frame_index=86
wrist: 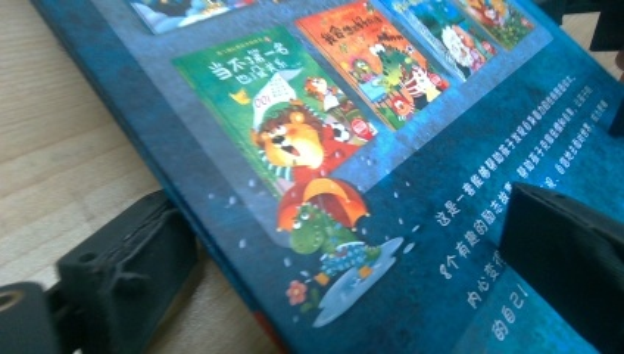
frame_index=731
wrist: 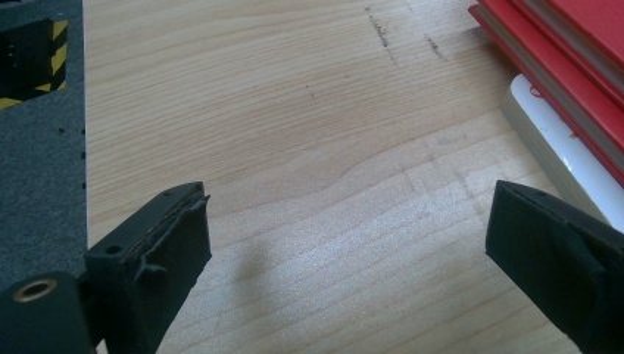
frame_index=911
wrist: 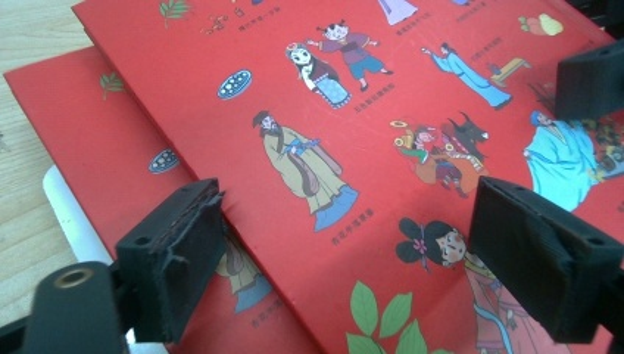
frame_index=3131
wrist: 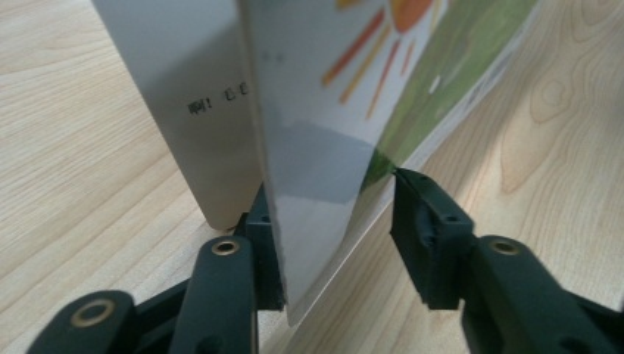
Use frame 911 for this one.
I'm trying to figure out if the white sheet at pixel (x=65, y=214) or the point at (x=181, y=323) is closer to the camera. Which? point at (x=181, y=323)
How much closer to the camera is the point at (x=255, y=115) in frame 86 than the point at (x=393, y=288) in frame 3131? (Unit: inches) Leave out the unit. 1.3
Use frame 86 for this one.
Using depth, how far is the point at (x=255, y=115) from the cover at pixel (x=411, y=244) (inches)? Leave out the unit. 2.2
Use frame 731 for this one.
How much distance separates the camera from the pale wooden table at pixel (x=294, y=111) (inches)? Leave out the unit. 5.7
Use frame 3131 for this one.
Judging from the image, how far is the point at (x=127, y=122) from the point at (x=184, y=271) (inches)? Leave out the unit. 3.2
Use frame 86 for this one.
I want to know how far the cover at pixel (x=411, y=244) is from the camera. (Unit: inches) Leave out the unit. 3.5
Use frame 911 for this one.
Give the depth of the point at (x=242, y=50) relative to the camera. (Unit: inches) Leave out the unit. 4.5
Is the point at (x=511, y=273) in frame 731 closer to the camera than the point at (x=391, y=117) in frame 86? yep
